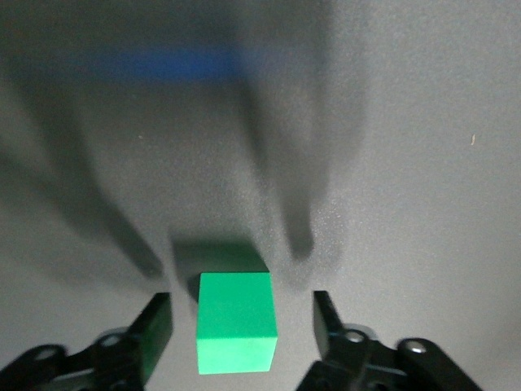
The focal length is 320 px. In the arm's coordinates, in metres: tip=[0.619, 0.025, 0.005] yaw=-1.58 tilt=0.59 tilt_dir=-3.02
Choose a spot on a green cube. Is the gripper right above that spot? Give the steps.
Green cube: pixel (238, 334)
Where the gripper would land: (243, 318)
Error right in the image ≈ -0.002 m
Error up in the image ≈ 0.021 m, after correcting for the viewing angle (in raw pixels, the point is below the landing spot)
Image right, in the arm's axes = (cos(yaw), sin(yaw)) = (cos(-1.58), sin(-1.58)) = (-0.009, -1.000)
Image up, in the arm's axes = (-sin(yaw), cos(yaw)) = (1.000, -0.009)
Move = error right × image right + error up × image up = -0.002 × (-0.009, -1.000) + 0.021 × (1.000, -0.009) = (0.021, 0.002) m
Target = tip + move = (0.619, 0.025) + (0.021, 0.002) = (0.640, 0.027) m
Length of the move = √(0.021² + 0.002²) = 0.021 m
Lined up (within 0.02 m)? 0.021 ≥ 0.02, so no
